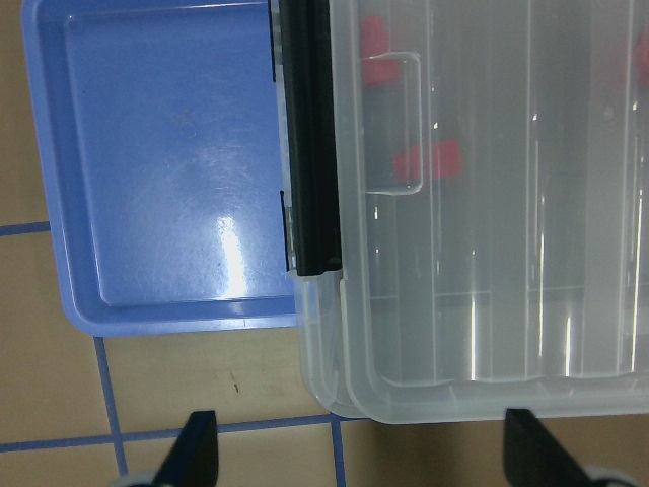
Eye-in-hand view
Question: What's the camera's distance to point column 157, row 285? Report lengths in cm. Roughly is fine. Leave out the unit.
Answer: 48

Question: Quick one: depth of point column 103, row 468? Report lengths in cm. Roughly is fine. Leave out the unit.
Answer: 52

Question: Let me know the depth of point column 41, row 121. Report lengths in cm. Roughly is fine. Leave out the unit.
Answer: 44

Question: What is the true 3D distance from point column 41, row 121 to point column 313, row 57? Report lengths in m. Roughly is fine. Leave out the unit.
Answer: 0.30

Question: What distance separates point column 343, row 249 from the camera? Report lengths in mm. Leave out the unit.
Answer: 306

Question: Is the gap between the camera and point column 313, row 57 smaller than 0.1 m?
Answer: No.

